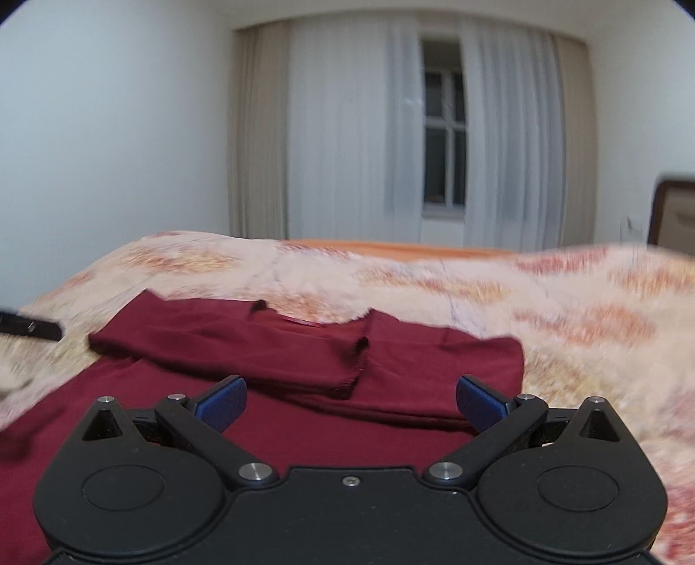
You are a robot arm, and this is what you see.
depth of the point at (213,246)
about 2.3 feet

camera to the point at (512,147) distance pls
about 7.3 feet

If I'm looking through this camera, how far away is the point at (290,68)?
about 7.5 feet

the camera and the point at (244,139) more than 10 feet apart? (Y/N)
N

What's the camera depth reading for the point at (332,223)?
about 8.8 feet

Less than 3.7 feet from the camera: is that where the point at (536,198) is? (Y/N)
N

